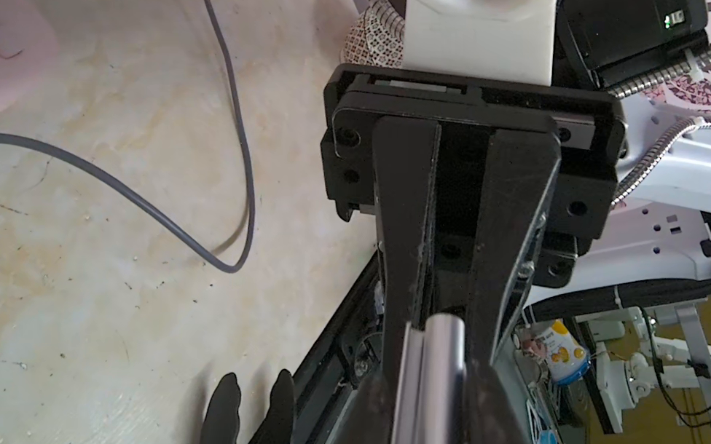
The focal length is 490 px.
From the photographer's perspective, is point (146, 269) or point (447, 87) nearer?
point (447, 87)

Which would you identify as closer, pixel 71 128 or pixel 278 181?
pixel 71 128

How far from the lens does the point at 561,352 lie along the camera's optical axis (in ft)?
3.24

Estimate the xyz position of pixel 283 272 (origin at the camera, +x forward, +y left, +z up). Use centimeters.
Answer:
(47.0, 6.1, -3.8)

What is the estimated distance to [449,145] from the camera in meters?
0.15

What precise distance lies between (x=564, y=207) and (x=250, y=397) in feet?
1.05

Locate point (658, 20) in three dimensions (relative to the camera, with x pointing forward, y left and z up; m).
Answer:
(0.178, -0.126, 0.078)

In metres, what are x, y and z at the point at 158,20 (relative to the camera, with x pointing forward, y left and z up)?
(0.404, 0.159, 0.156)

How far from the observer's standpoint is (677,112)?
28.6cm

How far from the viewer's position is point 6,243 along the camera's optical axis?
0.30 m

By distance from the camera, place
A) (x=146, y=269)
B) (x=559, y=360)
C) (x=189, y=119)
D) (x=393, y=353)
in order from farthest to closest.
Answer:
(x=559, y=360)
(x=189, y=119)
(x=146, y=269)
(x=393, y=353)

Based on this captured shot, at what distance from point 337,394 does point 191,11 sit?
354mm

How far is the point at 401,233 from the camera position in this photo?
0.13m

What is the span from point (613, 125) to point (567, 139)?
15mm

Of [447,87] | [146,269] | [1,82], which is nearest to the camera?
[447,87]

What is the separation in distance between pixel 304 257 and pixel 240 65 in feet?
0.60

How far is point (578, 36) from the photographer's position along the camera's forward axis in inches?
7.55

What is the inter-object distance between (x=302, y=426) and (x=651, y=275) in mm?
324

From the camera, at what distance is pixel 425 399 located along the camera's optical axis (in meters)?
0.10

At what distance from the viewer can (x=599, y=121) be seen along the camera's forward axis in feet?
0.49

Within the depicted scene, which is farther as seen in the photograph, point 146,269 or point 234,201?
point 234,201

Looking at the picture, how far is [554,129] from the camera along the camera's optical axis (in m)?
0.14

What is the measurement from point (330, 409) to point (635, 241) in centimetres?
30.7
